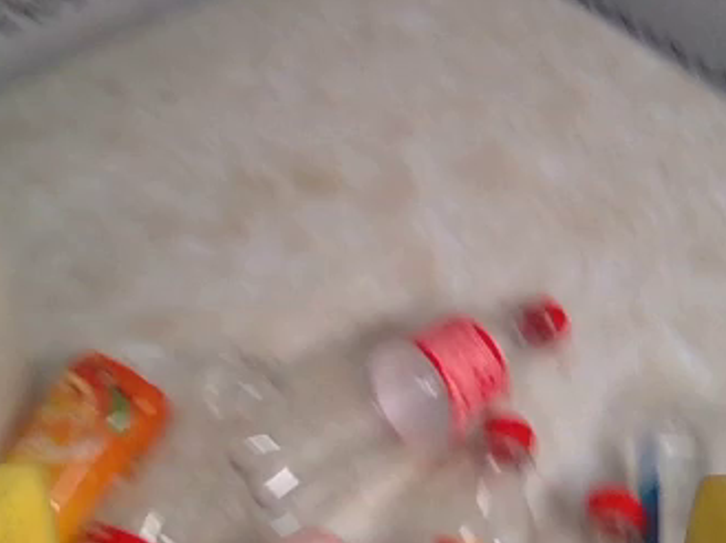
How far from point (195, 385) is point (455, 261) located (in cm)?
19.5

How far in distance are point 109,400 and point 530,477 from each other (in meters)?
0.239

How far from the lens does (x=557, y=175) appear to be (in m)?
0.657

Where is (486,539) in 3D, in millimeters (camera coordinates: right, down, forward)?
(67, 145, 485)

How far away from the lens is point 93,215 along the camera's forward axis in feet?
1.945

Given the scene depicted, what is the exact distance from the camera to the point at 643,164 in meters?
0.672

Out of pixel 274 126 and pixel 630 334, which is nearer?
pixel 630 334

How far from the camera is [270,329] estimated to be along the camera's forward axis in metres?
0.553

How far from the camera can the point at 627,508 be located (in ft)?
1.505

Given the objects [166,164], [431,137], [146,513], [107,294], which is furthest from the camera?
[431,137]

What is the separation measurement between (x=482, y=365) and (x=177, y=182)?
266 millimetres

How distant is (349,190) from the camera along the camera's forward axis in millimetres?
628

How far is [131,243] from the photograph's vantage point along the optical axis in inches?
22.90

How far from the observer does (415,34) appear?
2.436 feet

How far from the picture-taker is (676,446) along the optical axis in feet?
1.738

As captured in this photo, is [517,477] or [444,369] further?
[517,477]

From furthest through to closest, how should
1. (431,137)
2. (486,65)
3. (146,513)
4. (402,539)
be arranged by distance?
(486,65) → (431,137) → (402,539) → (146,513)

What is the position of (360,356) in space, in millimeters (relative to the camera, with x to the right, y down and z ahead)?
(-1, 52, 546)

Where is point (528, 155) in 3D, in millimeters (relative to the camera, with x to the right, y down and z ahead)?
(128, -90, 665)

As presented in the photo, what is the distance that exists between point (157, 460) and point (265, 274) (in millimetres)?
154

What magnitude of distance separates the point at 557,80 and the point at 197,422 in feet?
1.380

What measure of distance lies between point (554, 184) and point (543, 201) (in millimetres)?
21

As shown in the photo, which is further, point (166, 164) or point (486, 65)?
point (486, 65)
